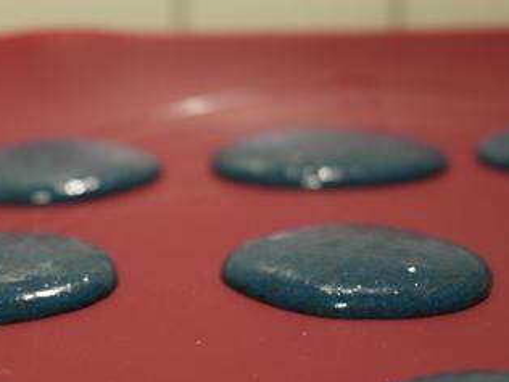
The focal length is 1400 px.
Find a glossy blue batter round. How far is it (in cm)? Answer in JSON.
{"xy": [358, 273], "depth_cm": 21.0}
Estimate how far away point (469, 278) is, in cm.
21.2
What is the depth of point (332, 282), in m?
0.21
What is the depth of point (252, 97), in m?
0.30
